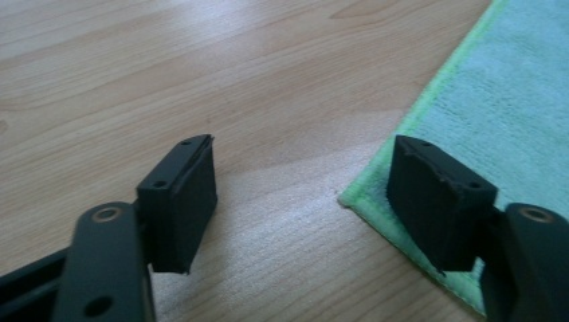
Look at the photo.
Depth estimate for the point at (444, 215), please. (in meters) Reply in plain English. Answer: The camera is separated from the point at (444, 215) by 0.069 m.
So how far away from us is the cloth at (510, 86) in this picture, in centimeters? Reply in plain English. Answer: The cloth at (510, 86) is at a depth of 13.2 cm.
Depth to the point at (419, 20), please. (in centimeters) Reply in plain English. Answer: Seen from the camera, the point at (419, 20) lies at a depth of 15.1 cm.
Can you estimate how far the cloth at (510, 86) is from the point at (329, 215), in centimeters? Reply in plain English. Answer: The straight-line distance between the point at (329, 215) and the cloth at (510, 86) is 10.6 cm.
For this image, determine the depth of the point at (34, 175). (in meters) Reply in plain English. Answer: Along the camera's viewing axis, the point at (34, 175) is 0.108 m out.
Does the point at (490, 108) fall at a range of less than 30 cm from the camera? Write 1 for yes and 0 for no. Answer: 1
